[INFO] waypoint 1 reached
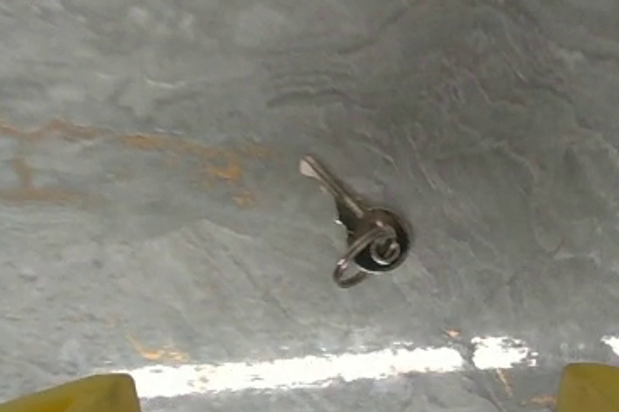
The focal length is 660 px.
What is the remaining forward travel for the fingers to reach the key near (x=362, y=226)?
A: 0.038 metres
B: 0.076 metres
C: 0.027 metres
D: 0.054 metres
D
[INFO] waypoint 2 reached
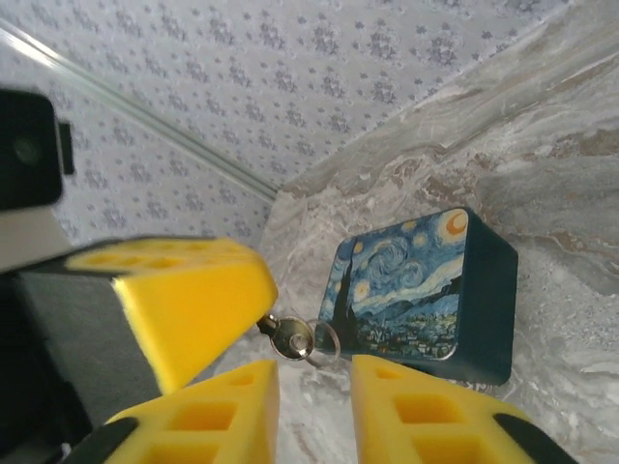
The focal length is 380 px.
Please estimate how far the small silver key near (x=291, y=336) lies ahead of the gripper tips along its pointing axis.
0.019 metres
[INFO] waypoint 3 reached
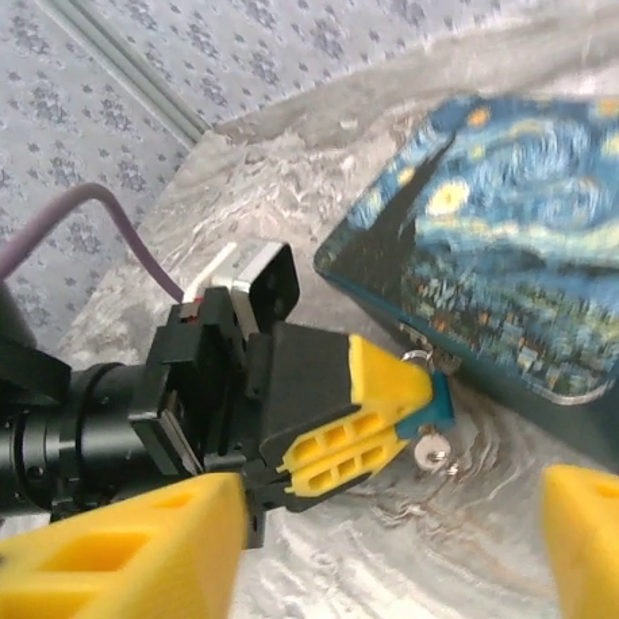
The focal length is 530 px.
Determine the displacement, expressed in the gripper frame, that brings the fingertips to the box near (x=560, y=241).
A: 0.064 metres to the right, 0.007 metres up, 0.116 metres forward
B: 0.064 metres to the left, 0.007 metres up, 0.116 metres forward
A
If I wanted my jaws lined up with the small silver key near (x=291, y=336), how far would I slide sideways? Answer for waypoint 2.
0.007 metres to the left
